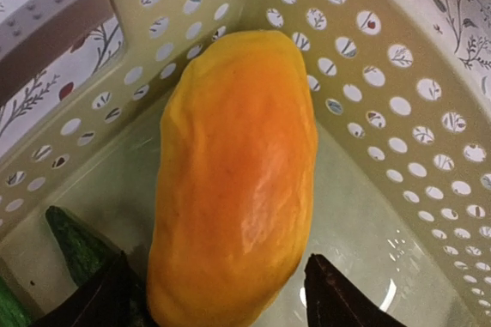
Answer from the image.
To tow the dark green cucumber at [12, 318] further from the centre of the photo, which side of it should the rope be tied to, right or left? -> Left
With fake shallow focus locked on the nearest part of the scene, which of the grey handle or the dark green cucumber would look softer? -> The dark green cucumber
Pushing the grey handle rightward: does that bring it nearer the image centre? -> Yes
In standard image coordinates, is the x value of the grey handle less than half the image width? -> Yes
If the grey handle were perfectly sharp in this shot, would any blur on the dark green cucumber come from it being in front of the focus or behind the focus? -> Behind the focus
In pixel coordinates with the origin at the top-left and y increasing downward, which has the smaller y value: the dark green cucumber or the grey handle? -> The grey handle
